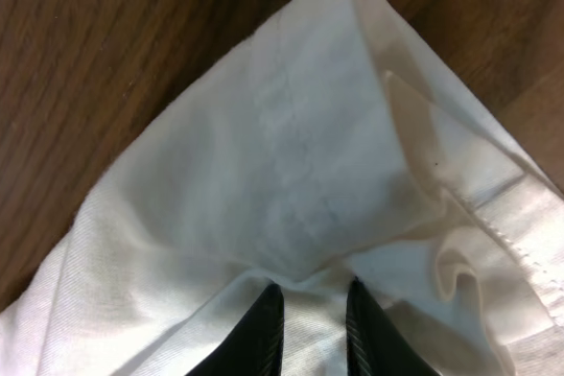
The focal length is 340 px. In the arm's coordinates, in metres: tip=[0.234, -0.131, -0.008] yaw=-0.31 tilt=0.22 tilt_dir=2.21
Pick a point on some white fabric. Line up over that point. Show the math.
White fabric: pixel (326, 168)
Spot straight below the gripper: (314, 310)
Gap right in the picture ≈ 0.003 m
Gap up in the picture ≈ 0.042 m
Picture right, in the arm's axes = (cos(yaw), sin(yaw)) = (cos(-0.31), sin(-0.31)) = (0.952, -0.305)
Picture up, in the arm's axes = (-sin(yaw), cos(yaw)) = (0.305, 0.952)
Move = gap right * picture right + gap up * picture up = 0.003 * (0.952, -0.305) + 0.042 * (0.305, 0.952) = (0.016, 0.039) m
New position = tip + move = (0.234, -0.131) + (0.016, 0.039) = (0.250, -0.092) m
Length of the move = sqrt(0.016^2 + 0.039^2) = 0.042 m
Already lined up (within 0.02 m)? 0.042 >= 0.02, so no
